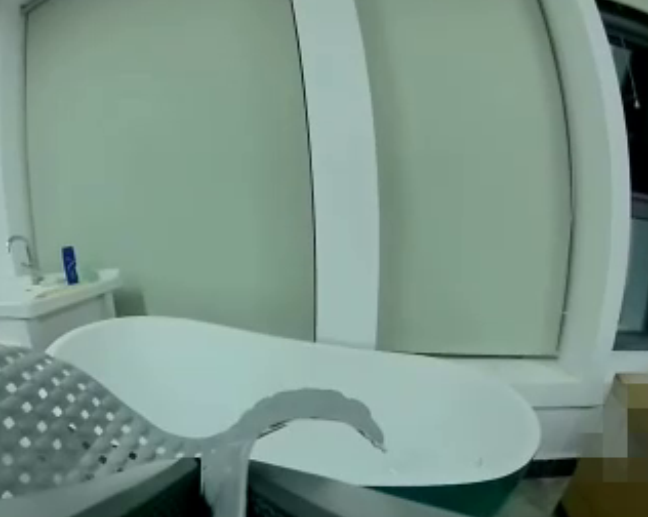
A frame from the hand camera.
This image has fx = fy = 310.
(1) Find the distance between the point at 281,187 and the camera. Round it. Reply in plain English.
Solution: The distance from the camera to the point at 281,187 is 1.13 m.
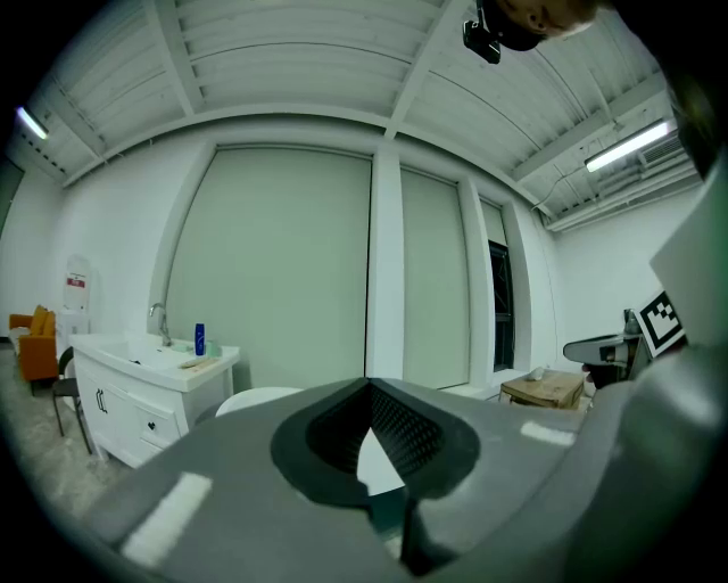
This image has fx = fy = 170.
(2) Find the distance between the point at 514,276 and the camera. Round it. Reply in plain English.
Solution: The distance from the camera to the point at 514,276 is 1.55 m.
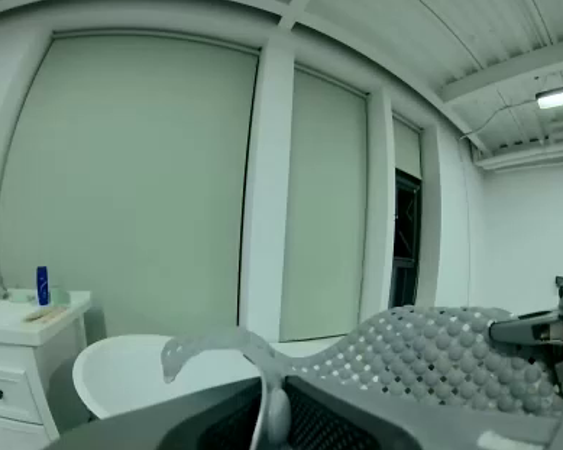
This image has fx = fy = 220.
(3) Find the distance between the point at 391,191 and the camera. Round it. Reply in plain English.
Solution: The distance from the camera to the point at 391,191 is 1.51 m.
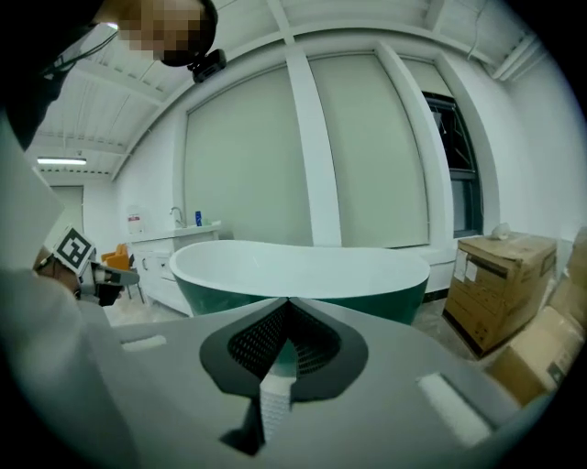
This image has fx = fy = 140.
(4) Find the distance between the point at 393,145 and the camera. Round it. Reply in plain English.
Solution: The distance from the camera to the point at 393,145 is 0.84 m.
